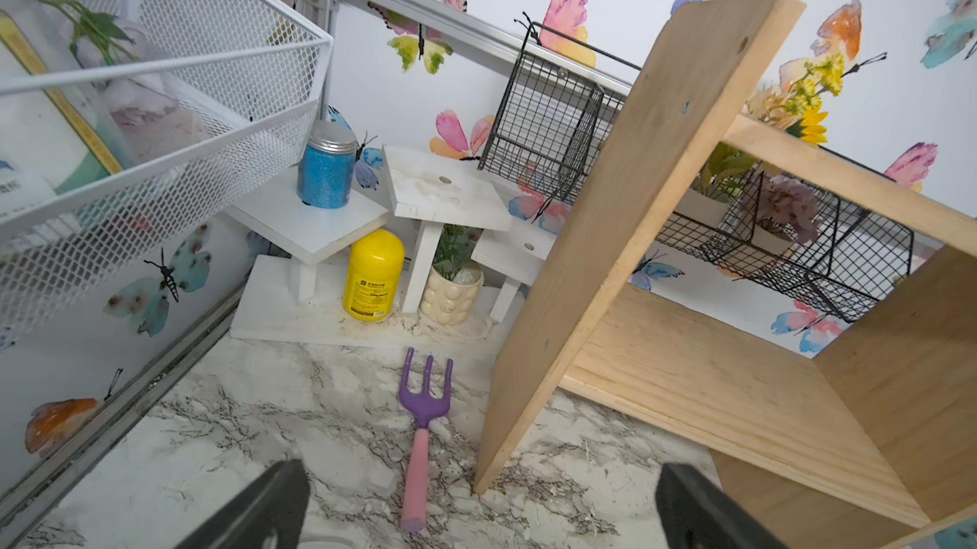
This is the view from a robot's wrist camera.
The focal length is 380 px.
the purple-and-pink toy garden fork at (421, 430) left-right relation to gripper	Left
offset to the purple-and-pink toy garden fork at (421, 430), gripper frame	7.2 cm left, 28.2 cm down, 26.2 cm forward
